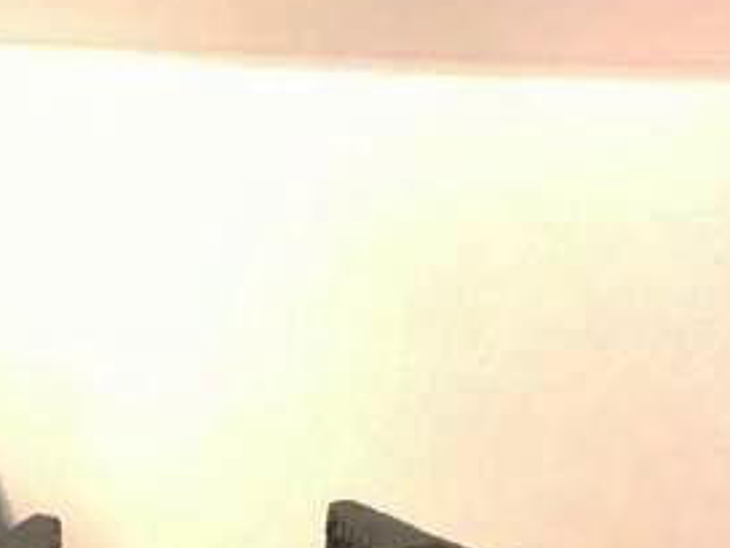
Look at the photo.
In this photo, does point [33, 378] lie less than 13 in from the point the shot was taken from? No
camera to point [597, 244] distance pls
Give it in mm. 556 mm
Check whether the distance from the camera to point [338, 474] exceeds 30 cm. Yes
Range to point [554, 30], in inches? 23.5 in
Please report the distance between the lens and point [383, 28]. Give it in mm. 590 mm
